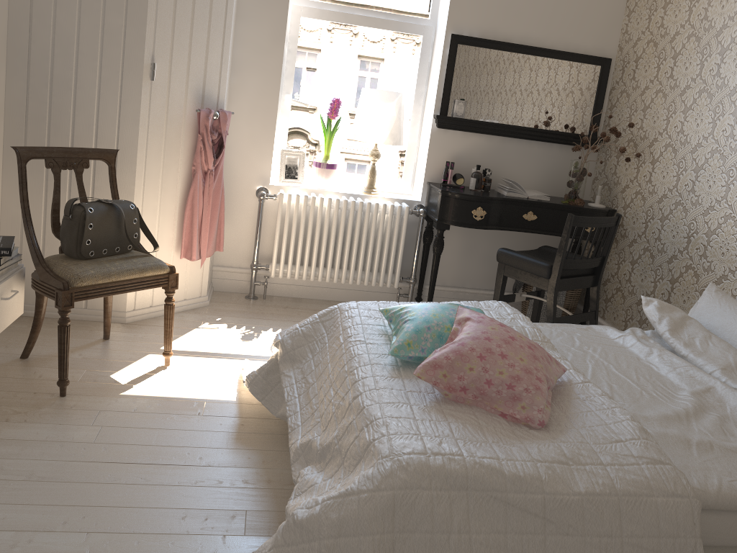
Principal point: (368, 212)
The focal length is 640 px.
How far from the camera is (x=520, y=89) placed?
3.98 meters

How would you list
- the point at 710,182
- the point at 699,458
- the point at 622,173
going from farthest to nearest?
the point at 622,173, the point at 710,182, the point at 699,458

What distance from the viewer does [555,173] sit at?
4.11 metres

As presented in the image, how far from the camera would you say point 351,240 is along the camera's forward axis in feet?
13.0

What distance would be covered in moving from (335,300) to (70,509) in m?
2.34

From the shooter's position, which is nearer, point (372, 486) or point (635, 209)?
point (372, 486)

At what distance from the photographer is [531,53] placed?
3.94 metres

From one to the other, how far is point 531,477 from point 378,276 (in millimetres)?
2603

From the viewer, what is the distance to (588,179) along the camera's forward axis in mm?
4155

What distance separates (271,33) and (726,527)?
3.18 meters

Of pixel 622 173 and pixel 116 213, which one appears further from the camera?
pixel 622 173

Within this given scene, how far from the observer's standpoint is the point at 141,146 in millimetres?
3106

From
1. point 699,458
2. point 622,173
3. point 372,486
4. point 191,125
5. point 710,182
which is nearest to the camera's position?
point 372,486

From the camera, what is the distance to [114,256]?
8.69 ft

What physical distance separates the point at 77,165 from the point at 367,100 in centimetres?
172

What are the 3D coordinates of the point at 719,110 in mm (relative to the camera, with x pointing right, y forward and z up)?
(1685, 3049, 490)

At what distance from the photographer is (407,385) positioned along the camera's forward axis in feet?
5.69

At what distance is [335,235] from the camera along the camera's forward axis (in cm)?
398

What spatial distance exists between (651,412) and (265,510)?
1.17 m

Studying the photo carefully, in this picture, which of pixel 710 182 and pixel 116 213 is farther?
pixel 710 182

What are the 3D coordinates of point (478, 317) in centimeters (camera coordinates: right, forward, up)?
(32, 186, -31)

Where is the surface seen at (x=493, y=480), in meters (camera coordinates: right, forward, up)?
(0.27, 1.35, -0.57)

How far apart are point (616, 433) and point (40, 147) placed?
2415mm
